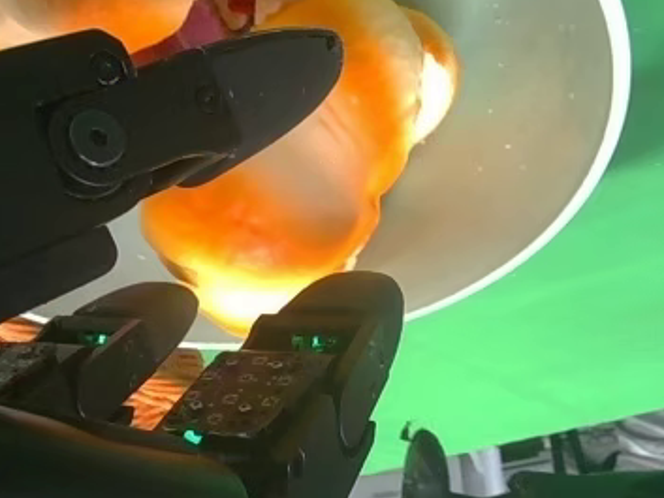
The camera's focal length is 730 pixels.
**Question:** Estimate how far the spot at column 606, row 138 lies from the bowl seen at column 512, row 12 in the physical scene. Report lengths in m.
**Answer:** 0.053

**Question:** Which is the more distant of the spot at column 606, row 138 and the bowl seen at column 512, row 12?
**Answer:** bowl seen at column 512, row 12

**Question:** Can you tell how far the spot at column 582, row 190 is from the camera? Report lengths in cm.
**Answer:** 19.8

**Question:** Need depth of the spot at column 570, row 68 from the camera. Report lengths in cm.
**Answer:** 19.6

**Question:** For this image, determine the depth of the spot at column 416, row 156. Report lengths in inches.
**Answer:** 10.4

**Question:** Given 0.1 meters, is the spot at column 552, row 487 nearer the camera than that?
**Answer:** No

